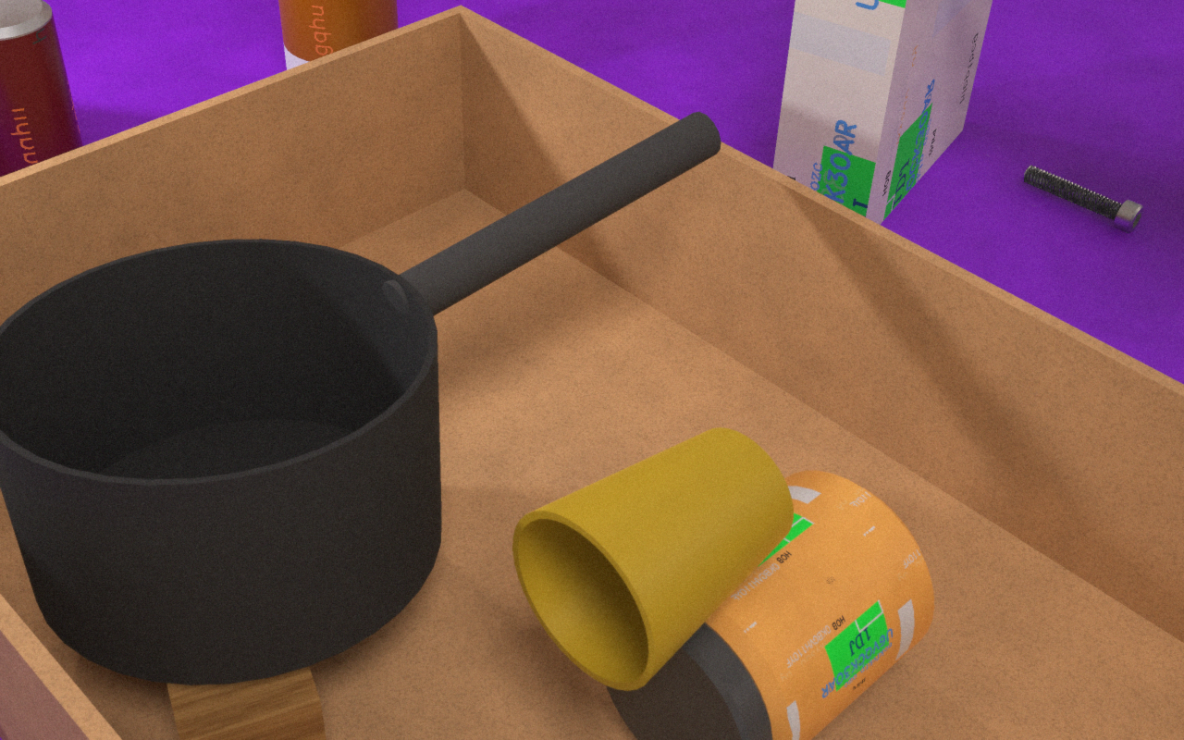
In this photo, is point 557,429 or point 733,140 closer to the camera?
point 557,429

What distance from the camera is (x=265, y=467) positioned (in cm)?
46.9

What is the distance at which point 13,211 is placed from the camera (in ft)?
2.145

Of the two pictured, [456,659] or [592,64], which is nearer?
[456,659]

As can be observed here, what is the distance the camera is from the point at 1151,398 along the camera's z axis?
56.7 centimetres

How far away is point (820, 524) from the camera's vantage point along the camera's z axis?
539 mm

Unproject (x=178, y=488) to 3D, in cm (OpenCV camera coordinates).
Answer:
(-13.6, 3.9, 46.2)

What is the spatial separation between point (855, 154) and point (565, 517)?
0.419 meters

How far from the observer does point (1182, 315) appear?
0.796 metres

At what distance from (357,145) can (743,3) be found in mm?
421

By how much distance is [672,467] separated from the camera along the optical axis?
19.01 inches

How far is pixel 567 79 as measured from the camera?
0.748 m

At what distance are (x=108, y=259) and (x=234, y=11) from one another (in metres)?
0.405

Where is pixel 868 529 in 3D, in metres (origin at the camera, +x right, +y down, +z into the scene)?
(0.106, 0.061, 0.541)

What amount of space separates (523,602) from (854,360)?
7.94 inches

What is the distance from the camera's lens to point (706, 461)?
48.8 cm

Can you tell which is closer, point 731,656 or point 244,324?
point 731,656
